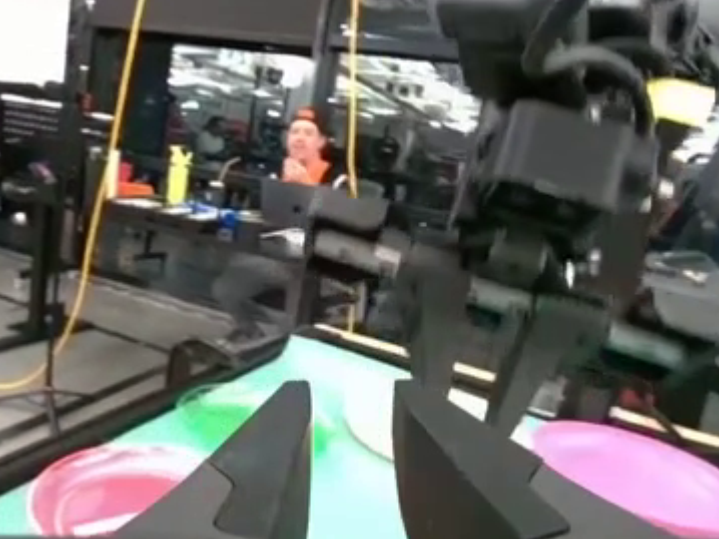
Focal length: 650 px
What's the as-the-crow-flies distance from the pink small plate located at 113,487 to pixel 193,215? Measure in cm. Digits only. 199.3
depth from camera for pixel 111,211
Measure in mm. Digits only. 2326
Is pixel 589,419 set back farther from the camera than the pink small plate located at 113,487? Yep.
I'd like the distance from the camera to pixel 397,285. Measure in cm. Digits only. 29.1
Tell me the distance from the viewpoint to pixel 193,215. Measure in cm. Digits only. 235.0
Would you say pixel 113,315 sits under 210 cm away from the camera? Nope.
